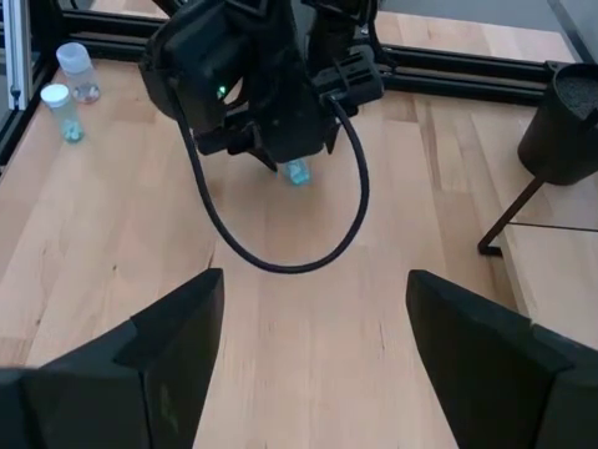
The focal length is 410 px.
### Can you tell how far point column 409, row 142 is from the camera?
Looks like 51.4 cm.

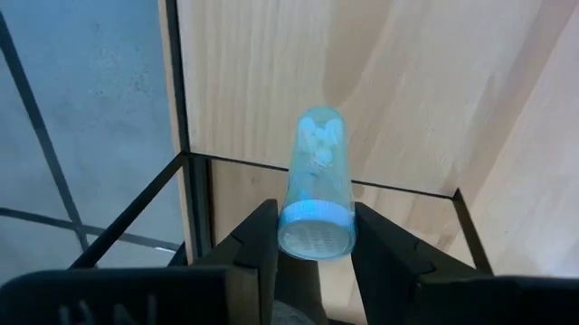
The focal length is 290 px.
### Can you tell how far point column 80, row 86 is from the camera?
Looks like 120.0 cm.

